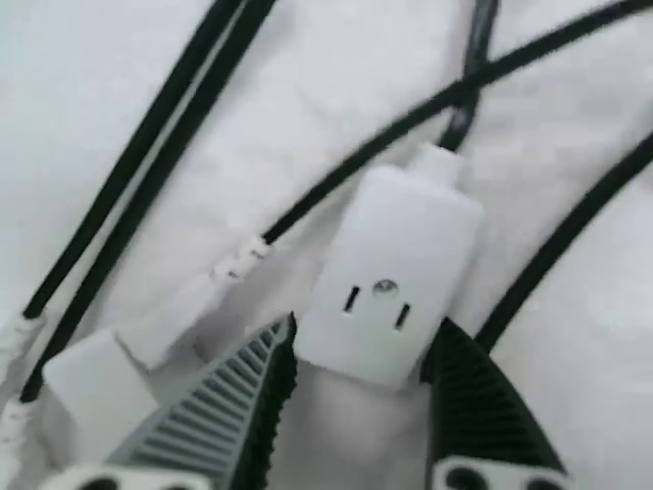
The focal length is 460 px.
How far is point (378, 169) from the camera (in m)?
0.095
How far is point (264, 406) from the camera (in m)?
0.092
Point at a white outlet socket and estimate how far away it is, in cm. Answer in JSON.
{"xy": [394, 264], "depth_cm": 9.8}
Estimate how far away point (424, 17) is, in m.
0.102
